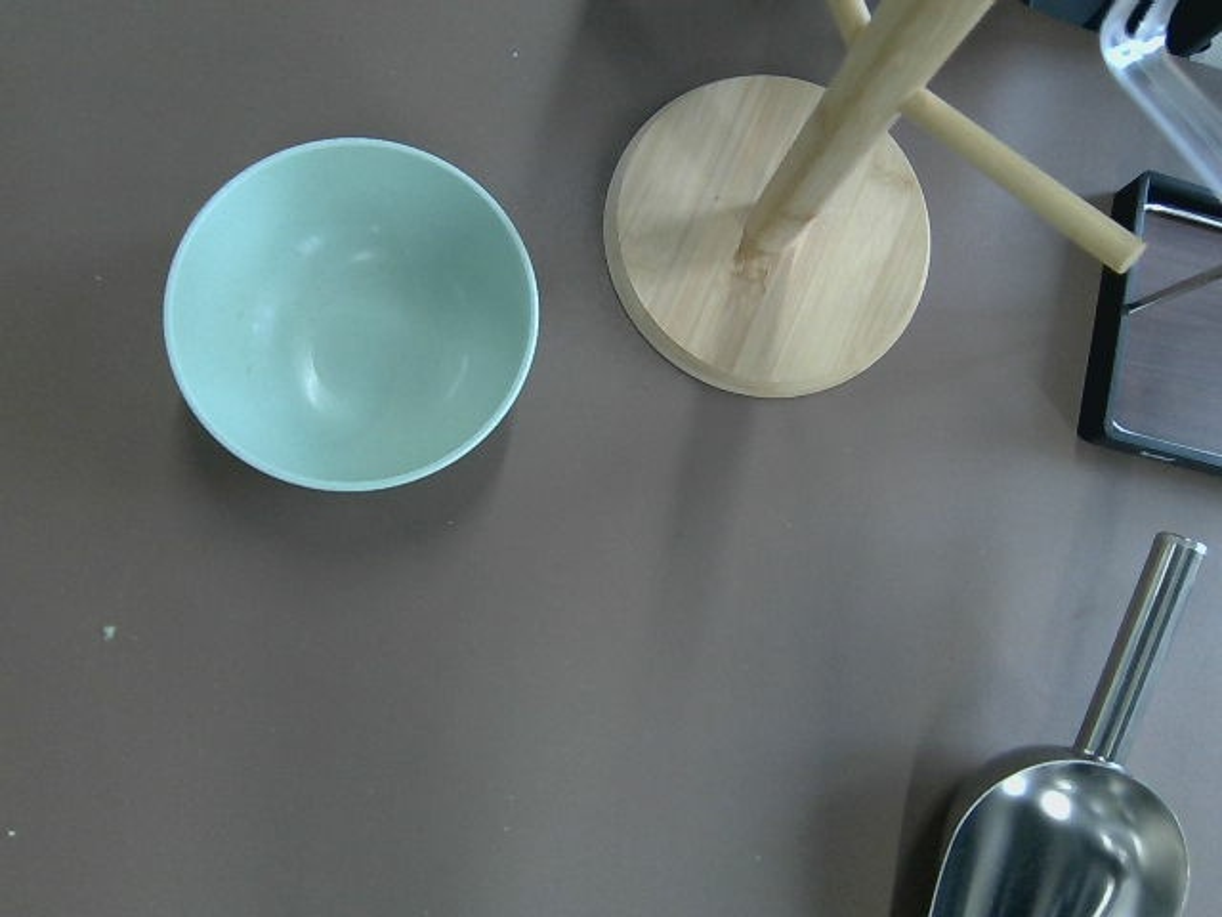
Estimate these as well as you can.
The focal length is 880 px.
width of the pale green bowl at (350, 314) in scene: 14 cm
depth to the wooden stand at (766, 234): 38 cm
